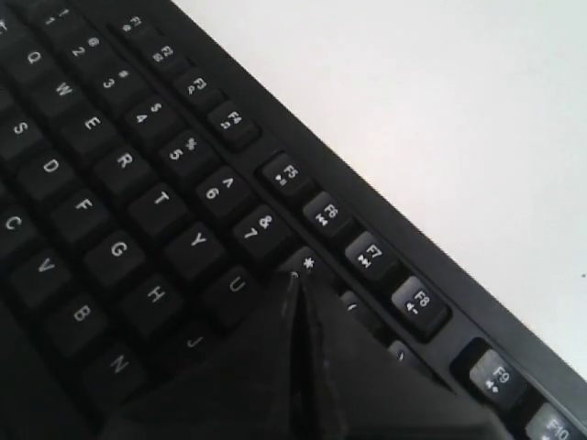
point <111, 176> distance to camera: 5.8 in
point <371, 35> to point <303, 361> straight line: 6.2 in
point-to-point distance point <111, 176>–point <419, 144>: 4.7 in
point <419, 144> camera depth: 7.3 in
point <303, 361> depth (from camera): 4.1 in
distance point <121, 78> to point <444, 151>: 5.0 in
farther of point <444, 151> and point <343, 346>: point <444, 151>
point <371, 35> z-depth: 8.2 in
